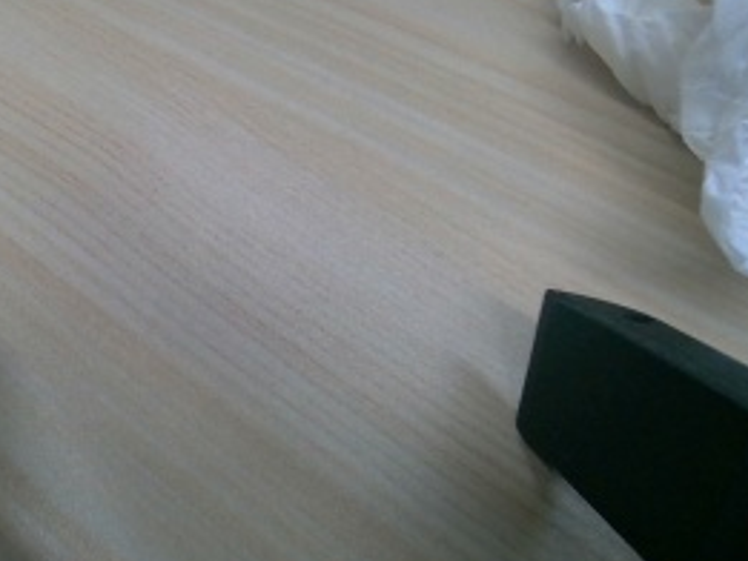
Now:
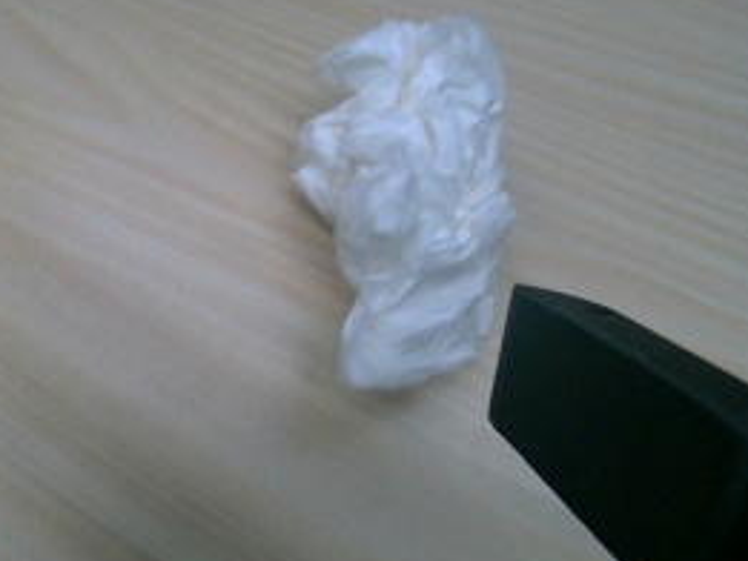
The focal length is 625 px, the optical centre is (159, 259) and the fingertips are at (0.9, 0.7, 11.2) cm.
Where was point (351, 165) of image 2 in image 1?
out of view
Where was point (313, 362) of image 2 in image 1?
[605, 254]
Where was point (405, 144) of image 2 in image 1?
out of view
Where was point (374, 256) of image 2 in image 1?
out of view
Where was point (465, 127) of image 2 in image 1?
out of view
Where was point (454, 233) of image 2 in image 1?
out of view
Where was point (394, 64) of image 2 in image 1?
out of view
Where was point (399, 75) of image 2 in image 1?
out of view
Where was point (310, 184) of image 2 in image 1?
[610, 11]
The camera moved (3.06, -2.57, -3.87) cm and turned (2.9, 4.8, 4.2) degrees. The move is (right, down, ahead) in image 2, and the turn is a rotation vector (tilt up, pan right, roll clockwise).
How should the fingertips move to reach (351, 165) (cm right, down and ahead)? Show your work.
Match in image 1: out of view, so can't triangulate
Depth ≈ 14.7 cm
Right of the camera = (x - centre x) · depth / focal length = (351 - 159) · 14.7 / 625 = 4.5 cm
Down from the camera = (y - centre y) · depth / focal length = (165 - 259) · 14.7 / 625 = -2.2 cm
Offset = (right, down, depth) - fingertips = (4.5, -2.2, 14.7) - (0.9, 0.7, 11.2) = (3.6, -2.9, 3.5) cm
Would the fingertips close on that exact spot? no
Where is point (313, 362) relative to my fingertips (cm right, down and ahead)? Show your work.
Match in image 1: (605, 254)
Lens distortion: small
Without the rotation = (605, 254) rotated by (-2.9, -4.8, -4.2) degrees = (530, 256)
Shift in x = 530 - 313 = 217 px
Pixels from centre = 530 - 159 = 371 px
Depth = (focal length · move right - pixels from centre · move ahead) / shift = (625 · 3.06 - 371 · (-3.87)) / 217 = (1912.5 - (-1435.77)) / 217 = 3348.27 / 217 = 15.4 cm
Right of the camera = (x - centre x) · depth / focal length = (313 - 159) · 15.4 / 625 = 3.8 cm
Down from the camera = (y - centre y) · depth / focal length = (362 - 259) · 15.4 / 625 = 2.5 cm
Offset = (right, down, depth) - fingertips = (3.8, 2.5, 15.4) - (0.9, 0.7, 11.2) = (2.9, 1.8, 4.2) cm
Would the fingertips close on that exact spot? no
